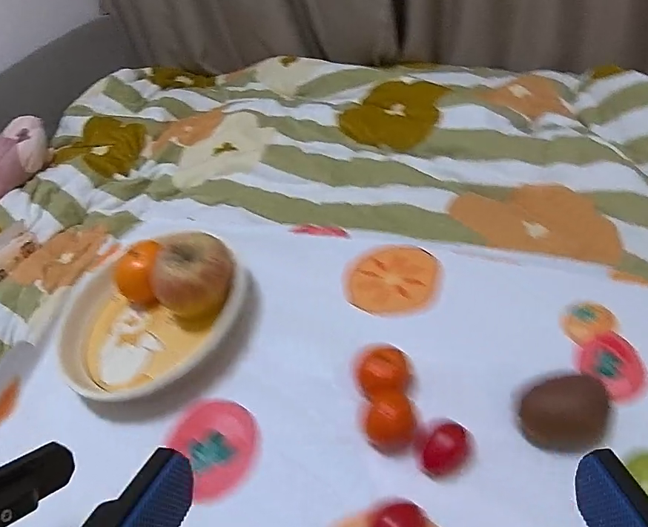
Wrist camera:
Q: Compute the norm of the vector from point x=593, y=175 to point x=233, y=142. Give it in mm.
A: 781 mm
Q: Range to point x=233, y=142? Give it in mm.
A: 1052 mm
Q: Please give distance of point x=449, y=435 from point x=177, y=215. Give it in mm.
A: 793 mm
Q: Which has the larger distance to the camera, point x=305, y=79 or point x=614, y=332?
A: point x=305, y=79
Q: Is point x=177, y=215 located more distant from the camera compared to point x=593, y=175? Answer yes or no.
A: yes
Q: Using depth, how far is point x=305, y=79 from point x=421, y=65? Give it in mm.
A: 332 mm
